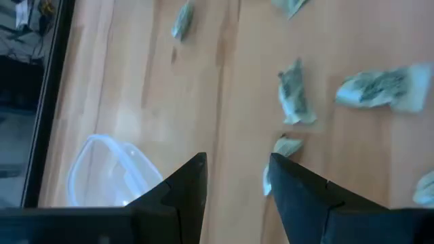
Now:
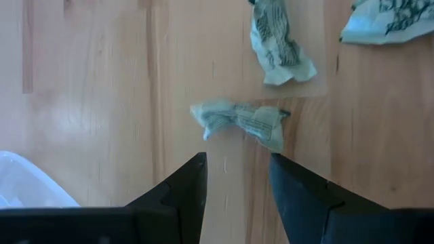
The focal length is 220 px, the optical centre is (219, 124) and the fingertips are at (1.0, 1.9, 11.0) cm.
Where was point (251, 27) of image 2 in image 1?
[278, 89]
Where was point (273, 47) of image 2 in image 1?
[291, 101]
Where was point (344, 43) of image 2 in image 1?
[338, 104]
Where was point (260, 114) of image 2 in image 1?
[279, 140]
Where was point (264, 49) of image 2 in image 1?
[286, 102]
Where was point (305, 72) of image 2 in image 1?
[308, 117]
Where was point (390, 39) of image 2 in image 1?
[363, 105]
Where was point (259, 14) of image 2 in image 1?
[284, 83]
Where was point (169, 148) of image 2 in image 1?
[224, 155]
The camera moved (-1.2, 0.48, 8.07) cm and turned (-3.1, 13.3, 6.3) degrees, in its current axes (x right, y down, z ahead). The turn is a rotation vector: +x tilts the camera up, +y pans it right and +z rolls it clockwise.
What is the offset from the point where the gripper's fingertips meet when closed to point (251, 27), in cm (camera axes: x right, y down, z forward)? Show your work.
In image 1: (278, 89)
Lens distortion: small
Corrected for the turn = (278, 89) rotated by (3.1, -13.3, -6.3) degrees = (221, 75)
Shift in y = 75 - 27 = 48 px
Pixels from centre = 75 - 124 = -49 px
Depth = (focal length * move down - pixels from centre * move ahead) / shift = (220 * 0.48 - (-49) * 8.07) / 48 = (105.6 - (-395.43)) / 48 = 501.03 / 48 = 10.4 cm
Right of the camera = (x - centre x) * depth / focal length = (251 - 219) * 10.4 / 220 = 1.5 cm
Down from the camera = (y - centre y) * depth / focal length = (27 - 124) * 10.4 / 220 = -4.6 cm
From the fingertips = (right, down, depth) - fingertips = (1.5, -4.6, 10.4) - (1.0, 1.9, 11.0) = (0.5, -6.5, -0.6) cm
Between the fingers? no
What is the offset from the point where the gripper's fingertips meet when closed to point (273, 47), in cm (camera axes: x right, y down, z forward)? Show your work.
In image 1: (291, 101)
Lens distortion: small
Corrected for the turn = (291, 101) rotated by (3.1, -13.3, -6.3) degrees = (235, 85)
Shift in x = 235 - 273 = -38 px
Pixels from centre = 235 - 219 = 16 px
Depth = (focal length * move right - pixels from centre * move ahead) / shift = (220 * (-1.2) - 16 * 8.07) / (-38) = (-264 - 129.12) / (-38) = -393.12 / (-38) = 10.3 cm
Right of the camera = (x - centre x) * depth / focal length = (273 - 219) * 10.3 / 220 = 2.5 cm
Down from the camera = (y - centre y) * depth / focal length = (47 - 124) * 10.3 / 220 = -3.6 cm
From the fingertips = (right, down, depth) - fingertips = (2.5, -3.6, 10.3) - (1.0, 1.9, 11.0) = (1.5, -5.5, -0.7) cm
Between the fingers? no
